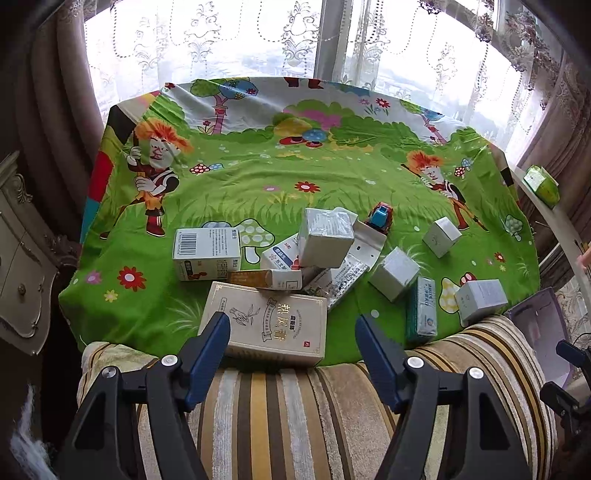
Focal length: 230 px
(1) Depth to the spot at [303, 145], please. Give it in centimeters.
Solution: Approx. 45.9 centimeters
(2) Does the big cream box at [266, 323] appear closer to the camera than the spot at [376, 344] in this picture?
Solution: No
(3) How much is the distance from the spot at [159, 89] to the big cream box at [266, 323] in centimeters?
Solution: Approx. 54.4 centimeters
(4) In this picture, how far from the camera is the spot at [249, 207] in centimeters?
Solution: Approx. 31.5 centimeters
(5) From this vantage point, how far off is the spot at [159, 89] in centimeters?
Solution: Approx. 35.0 centimeters
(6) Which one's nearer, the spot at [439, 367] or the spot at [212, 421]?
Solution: The spot at [212, 421]
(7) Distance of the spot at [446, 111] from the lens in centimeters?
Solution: Approx. 52.2 centimeters
